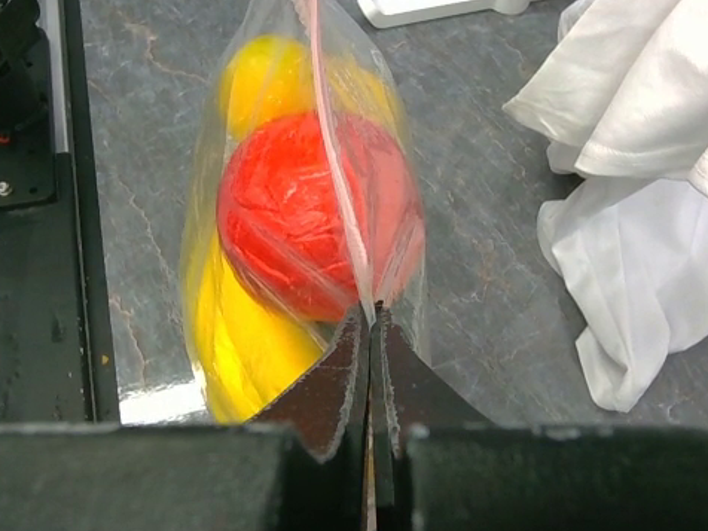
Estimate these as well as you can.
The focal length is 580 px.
I want to know how far the spot at 238,342 is from the food at 296,214. (Unit: millimeters) Answer in JSON.
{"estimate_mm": 78}
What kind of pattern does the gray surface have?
It has a marbled, stone-like pattern with thin veins running through it.
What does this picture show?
A gripper's dark jaws are at a clear bag holding red and yellow items on a gray surface, with white cloth lying to the right.
So how far is the spot at 677,29 from the spot at 470,195 in millimeters? Answer in JSON.
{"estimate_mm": 277}
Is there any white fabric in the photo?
Yes, there is white fabric on the right side.
